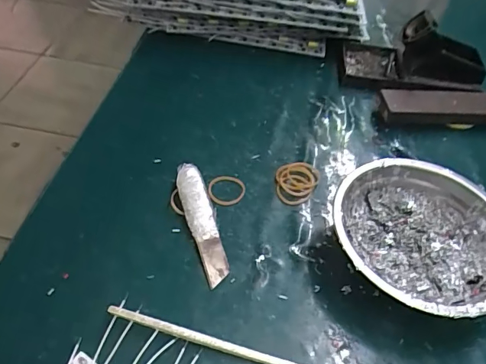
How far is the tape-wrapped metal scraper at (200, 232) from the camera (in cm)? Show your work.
Edges: (182, 163), (221, 281)
Physical size ~ 9.4 cm
Size in pixels = sqrt((221 - 182)**2 + (281 - 163)**2) = 124 px
Focal length ~ 440 px
Distance from the camera = focal length * physical size / size in pixels = 440 * 9.4 / 124 = 33.4 cm
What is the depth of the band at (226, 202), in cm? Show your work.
Edges: (207, 190), (245, 190)
Physical size ~ 3.1 cm
Size in pixels = 245 - 207 = 38 px
Distance from the camera = focal length * physical size / size in pixels = 440 * 3.1 / 38 = 35.9 cm
